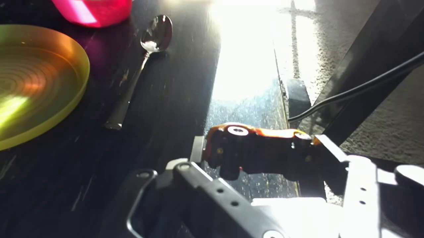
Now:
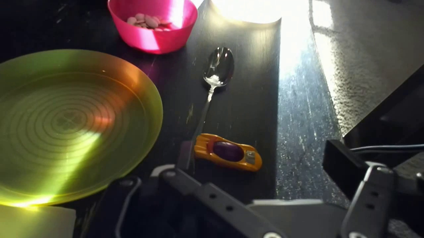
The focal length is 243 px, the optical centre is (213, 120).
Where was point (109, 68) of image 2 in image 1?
[43, 40]
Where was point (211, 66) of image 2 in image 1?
[147, 30]
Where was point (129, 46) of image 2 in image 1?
[69, 22]
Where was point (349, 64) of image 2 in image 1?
[332, 44]
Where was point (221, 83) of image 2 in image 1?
[158, 48]
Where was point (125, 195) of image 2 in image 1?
on the gripper
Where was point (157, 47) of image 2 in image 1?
[94, 20]
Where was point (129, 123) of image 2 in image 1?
[59, 87]
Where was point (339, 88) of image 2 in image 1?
[322, 68]
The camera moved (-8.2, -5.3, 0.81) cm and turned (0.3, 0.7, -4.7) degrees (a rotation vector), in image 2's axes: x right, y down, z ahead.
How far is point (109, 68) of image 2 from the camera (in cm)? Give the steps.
Match in image 1: (43, 40)
Lens distortion: small
With the camera's turn undone = (43, 40) rotated by (-0.3, -0.7, 4.7) degrees = (46, 27)
Disparity in x = 46 - 109 = -63 px
Pixels from centre = 46 - 213 = -167 px
Depth = (focal length * move right - pixels from centre * move ahead) / disparity = (243 * (-8.2) - (-167) * 0.81) / (-63) = (-1992.6 - (-135.27)) / (-63) = -1857.33 / (-63) = 29.5 cm
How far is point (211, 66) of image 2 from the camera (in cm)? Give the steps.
Match in image 1: (147, 30)
Lens distortion: small
With the camera's turn undone = (147, 30) rotated by (-0.3, -0.7, 4.7) degrees = (152, 26)
Disparity in x = 152 - 211 = -59 px
Pixels from centre = 152 - 213 = -61 px
Depth = (focal length * move right - pixels from centre * move ahead) / disparity = (243 * (-8.2) - (-61) * 0.81) / (-59) = (-1992.6 - (-49.41)) / (-59) = -1943.19 / (-59) = 32.9 cm
